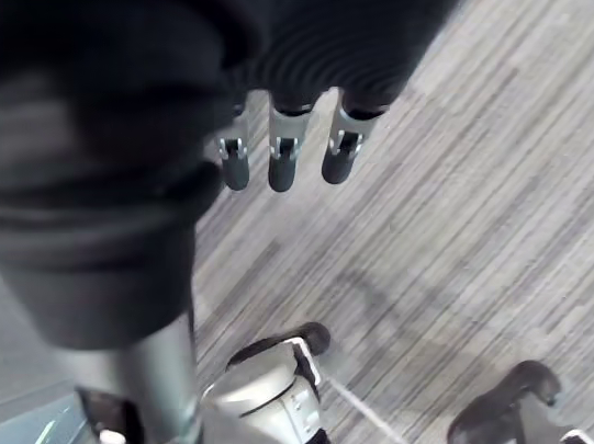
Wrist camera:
the spot at (335, 306) distance from the spot at (531, 360) (centimetres)	30
the spot at (484, 250) z-depth (centimetres)	54
the spot at (430, 344) distance from viewpoint (centimetres)	54
proximity winner the spot at (335, 306) vs the spot at (185, 155)	spot at (185, 155)
